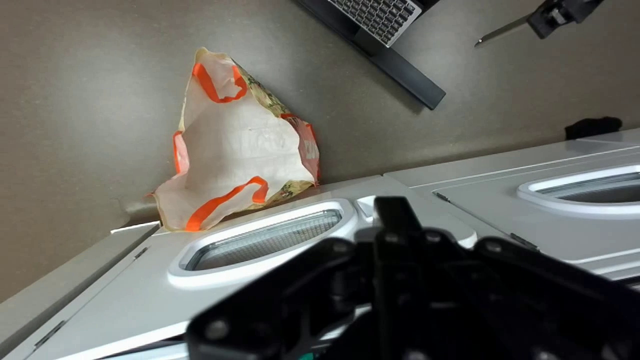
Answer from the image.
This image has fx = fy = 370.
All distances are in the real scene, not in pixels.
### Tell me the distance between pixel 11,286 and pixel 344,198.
roughly 129.1cm

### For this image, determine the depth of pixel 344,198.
roughly 75.6cm

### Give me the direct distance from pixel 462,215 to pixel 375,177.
roughly 48.3cm

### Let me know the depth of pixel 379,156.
roughly 129.8cm

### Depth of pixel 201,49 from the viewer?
roughly 83.5cm

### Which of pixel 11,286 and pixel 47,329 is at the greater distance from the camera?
pixel 11,286

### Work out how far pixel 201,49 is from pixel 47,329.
roughly 61.0cm

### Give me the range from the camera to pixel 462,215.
roughly 73.8cm

